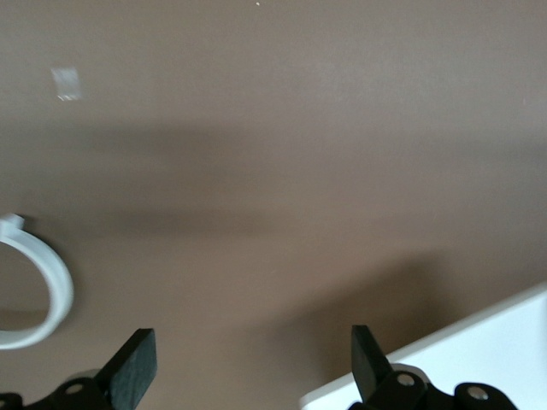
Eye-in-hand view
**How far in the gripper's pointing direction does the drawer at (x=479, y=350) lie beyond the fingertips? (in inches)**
5.6

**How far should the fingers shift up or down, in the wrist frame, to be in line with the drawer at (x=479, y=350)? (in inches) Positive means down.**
3.4

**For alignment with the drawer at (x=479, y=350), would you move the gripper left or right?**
right

